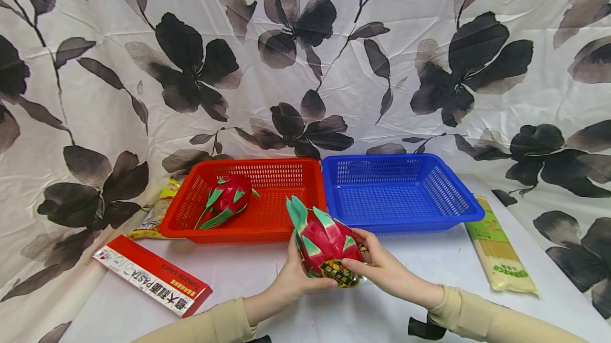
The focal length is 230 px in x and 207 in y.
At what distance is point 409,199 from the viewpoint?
68.2 centimetres

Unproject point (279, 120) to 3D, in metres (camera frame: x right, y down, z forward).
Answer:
(-0.093, -0.152, 0.635)

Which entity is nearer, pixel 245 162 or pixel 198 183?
pixel 198 183

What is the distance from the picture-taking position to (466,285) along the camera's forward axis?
49.4 centimetres

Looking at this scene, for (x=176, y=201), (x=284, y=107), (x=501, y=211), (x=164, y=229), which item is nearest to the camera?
(x=164, y=229)

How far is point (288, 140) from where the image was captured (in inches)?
26.80

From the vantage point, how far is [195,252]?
54.9 centimetres

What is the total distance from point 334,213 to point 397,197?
265 mm

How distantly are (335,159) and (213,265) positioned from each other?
0.43 m

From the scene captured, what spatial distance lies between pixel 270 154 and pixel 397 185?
413mm

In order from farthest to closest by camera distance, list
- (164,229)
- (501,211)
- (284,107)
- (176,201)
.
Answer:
(501,211) → (284,107) → (176,201) → (164,229)

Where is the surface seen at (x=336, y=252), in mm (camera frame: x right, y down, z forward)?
(36, 142, 361)

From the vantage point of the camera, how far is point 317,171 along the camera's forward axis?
62.3cm

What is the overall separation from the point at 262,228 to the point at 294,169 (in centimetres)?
20.8

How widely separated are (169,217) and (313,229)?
0.33m

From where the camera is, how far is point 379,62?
19.28 inches

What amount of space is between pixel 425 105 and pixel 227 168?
1.880 feet

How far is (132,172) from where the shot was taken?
55.0 cm

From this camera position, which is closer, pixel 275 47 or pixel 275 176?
pixel 275 47

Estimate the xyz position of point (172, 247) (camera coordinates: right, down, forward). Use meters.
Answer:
(-0.338, 0.206, 0.558)

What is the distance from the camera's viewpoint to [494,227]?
58.5 centimetres

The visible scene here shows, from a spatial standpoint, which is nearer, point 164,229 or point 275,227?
point 164,229

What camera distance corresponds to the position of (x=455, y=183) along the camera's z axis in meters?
0.60
